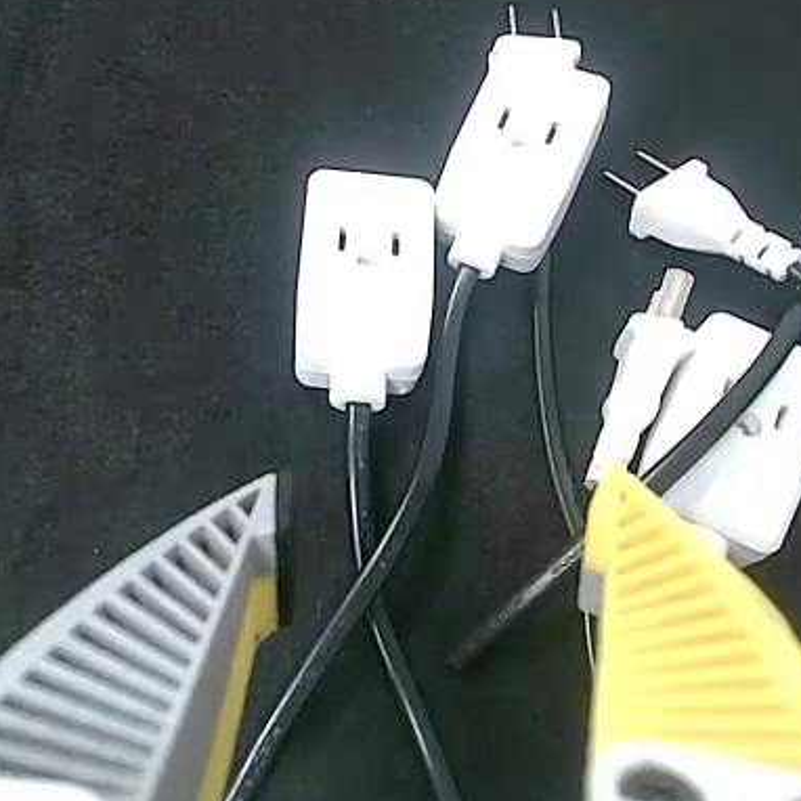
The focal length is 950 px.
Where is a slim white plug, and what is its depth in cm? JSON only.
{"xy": [651, 344], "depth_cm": 20.7}
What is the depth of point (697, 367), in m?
0.208
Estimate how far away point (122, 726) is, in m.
0.085
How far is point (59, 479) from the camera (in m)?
0.201
